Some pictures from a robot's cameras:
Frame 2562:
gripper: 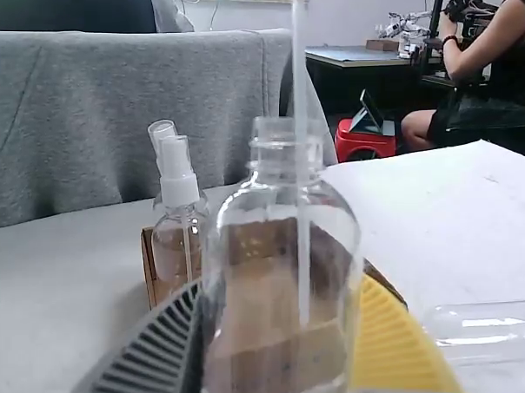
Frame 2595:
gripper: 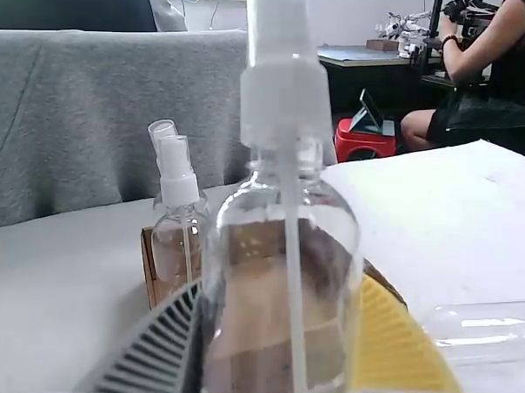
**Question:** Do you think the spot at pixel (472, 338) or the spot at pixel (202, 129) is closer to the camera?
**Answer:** The spot at pixel (472, 338)

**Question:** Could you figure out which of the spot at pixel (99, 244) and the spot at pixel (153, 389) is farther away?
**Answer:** The spot at pixel (99, 244)

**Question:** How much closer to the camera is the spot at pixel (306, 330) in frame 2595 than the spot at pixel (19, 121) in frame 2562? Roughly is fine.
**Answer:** 314 millimetres

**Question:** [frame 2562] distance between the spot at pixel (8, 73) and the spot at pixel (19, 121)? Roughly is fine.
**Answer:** 51 millimetres

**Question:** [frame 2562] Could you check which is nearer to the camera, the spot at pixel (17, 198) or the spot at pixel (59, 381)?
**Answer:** The spot at pixel (59, 381)

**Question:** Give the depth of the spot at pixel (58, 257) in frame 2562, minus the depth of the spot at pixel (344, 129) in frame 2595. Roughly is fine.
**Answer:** -1477 millimetres

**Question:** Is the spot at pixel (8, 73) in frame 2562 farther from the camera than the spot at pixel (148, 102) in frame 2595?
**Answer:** No

